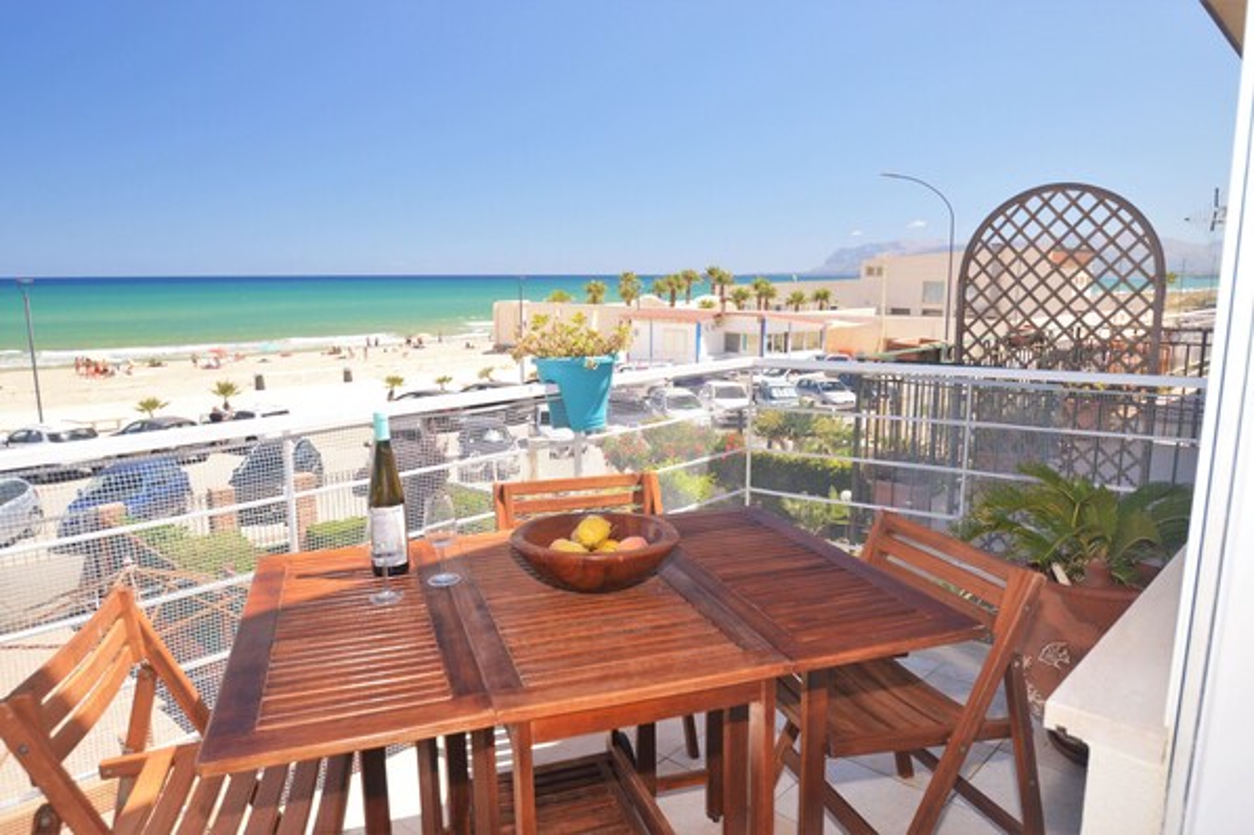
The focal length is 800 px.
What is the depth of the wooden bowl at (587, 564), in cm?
147.1
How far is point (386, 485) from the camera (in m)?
1.634
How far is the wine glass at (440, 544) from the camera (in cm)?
175.3
